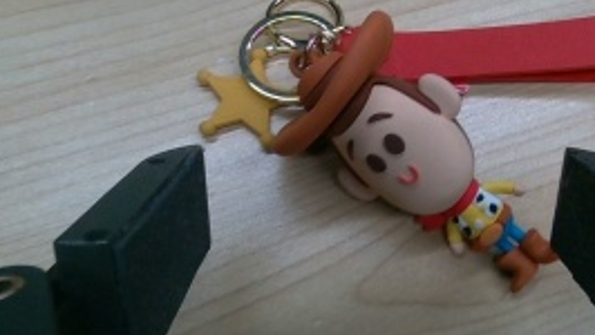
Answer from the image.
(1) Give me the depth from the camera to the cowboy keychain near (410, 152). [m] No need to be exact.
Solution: 0.11 m
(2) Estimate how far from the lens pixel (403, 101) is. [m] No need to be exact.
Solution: 0.11 m
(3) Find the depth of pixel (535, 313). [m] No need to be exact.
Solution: 0.11 m
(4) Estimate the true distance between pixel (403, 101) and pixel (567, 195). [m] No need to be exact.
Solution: 0.04 m
